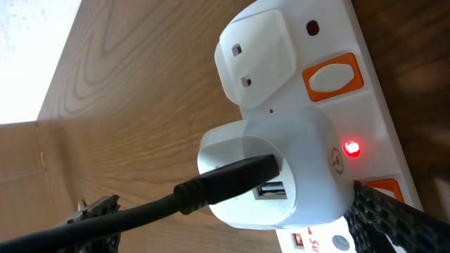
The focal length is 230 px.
To aim the arm at the white adapter @ <296, 136>, jog it 1.0 inches right and 1.4 inches up.
